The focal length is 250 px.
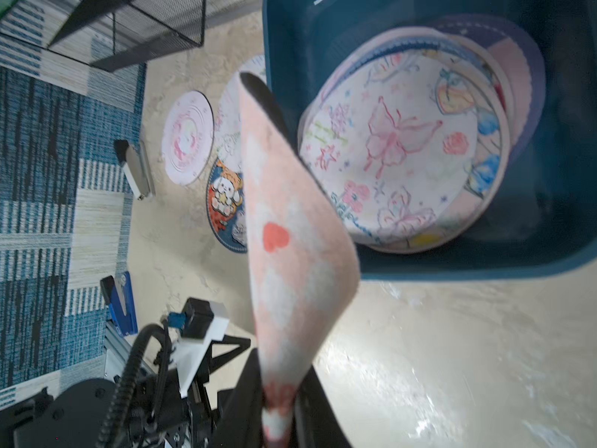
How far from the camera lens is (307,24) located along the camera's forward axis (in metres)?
0.344

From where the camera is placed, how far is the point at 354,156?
0.278 metres

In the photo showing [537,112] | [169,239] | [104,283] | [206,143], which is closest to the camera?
[537,112]

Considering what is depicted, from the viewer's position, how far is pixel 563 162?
21.5cm

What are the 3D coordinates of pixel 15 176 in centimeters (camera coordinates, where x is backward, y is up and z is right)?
(-49.8, 9.8, -62.2)

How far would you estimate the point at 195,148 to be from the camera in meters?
0.490

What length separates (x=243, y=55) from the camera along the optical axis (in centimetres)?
42.7

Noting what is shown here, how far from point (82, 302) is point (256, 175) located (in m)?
0.860

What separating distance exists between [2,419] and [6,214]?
1.662ft

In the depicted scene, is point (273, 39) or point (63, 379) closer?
point (273, 39)

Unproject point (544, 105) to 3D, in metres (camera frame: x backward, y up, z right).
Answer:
(-0.224, 0.091, 0.202)

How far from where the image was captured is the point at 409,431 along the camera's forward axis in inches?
11.29

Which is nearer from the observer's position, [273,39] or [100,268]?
[273,39]

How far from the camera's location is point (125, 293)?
2.050 feet

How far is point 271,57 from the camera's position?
0.301m

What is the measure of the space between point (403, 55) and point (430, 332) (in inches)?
10.39

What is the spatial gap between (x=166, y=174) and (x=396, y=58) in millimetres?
495
